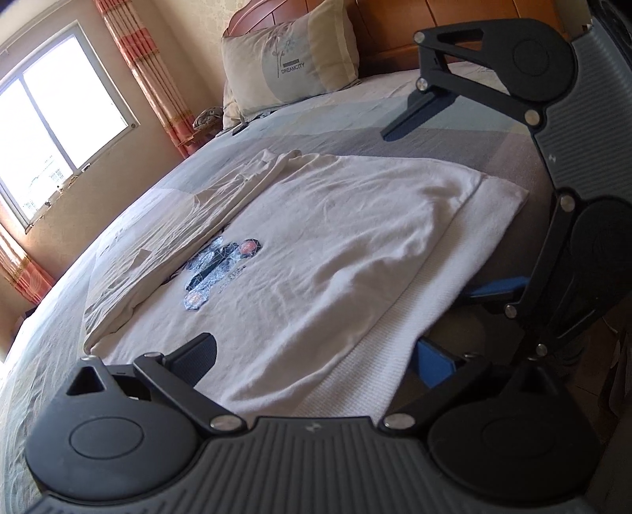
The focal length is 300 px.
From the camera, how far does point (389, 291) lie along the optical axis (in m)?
0.184

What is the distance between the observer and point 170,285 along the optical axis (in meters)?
0.347

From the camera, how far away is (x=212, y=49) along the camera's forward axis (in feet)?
5.520

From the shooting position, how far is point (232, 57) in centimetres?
96.9

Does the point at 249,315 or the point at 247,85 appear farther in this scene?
the point at 247,85

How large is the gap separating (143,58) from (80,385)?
2.731m

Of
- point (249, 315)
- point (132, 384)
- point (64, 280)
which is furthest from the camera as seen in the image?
point (64, 280)

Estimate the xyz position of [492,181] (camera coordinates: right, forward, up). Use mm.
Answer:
(154, 210, 73)

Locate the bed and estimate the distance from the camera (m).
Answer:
[356, 123], 0.483 m

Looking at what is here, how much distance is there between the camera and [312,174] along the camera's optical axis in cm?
37.0

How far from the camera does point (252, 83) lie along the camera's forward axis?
990 mm

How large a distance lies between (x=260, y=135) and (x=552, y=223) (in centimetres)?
79.8

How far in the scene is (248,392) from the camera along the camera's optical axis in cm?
17.0

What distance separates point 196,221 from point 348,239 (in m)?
0.301

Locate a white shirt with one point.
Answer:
(316,253)

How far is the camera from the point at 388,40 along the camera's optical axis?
2.374 ft

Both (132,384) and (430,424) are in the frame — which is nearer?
(430,424)

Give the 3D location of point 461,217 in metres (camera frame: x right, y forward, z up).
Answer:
(0.115, 0.204, 0.038)

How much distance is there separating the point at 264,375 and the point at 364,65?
1047mm
